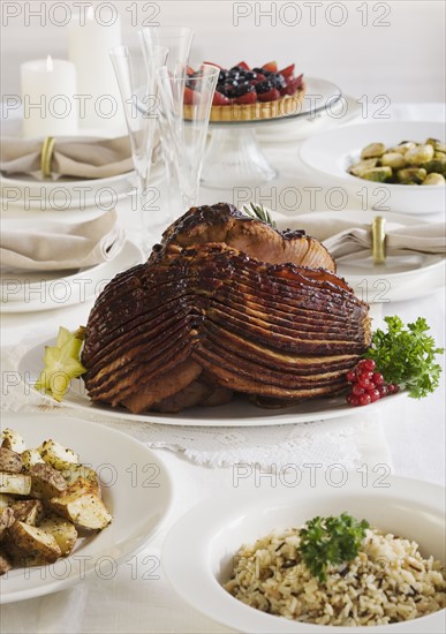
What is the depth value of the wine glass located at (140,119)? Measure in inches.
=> 71.9 inches
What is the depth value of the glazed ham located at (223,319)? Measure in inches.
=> 57.8 inches
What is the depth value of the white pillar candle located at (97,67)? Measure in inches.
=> 96.1 inches
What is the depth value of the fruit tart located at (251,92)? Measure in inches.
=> 80.7 inches
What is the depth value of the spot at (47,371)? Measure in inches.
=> 59.9 inches
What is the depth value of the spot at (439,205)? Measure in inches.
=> 77.7 inches
